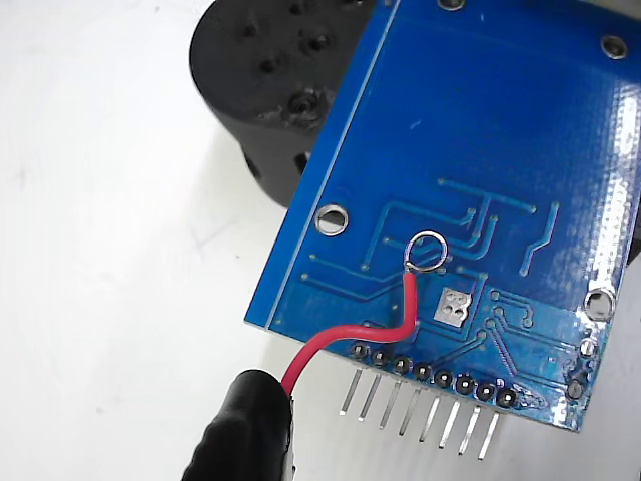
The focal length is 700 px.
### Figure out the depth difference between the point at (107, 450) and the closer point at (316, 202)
About 0.067 m

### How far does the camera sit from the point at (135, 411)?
About 0.244 m

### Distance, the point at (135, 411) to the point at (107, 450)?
About 0.021 m

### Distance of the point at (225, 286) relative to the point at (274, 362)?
About 0.035 m

